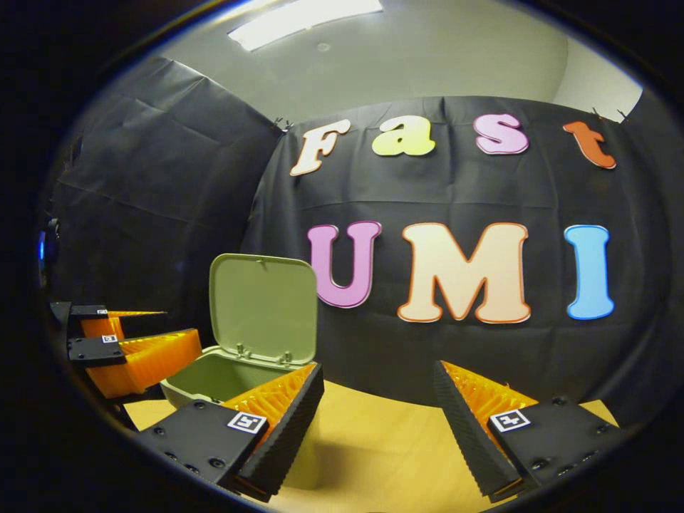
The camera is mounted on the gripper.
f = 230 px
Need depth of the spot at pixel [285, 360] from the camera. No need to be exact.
0.35 m.
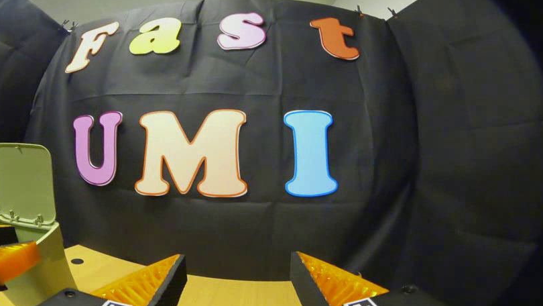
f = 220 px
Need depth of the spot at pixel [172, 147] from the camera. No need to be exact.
0.65 m.
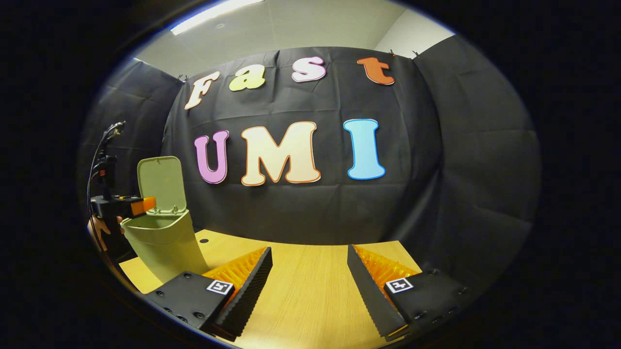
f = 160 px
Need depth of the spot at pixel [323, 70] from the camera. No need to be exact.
0.67 m.
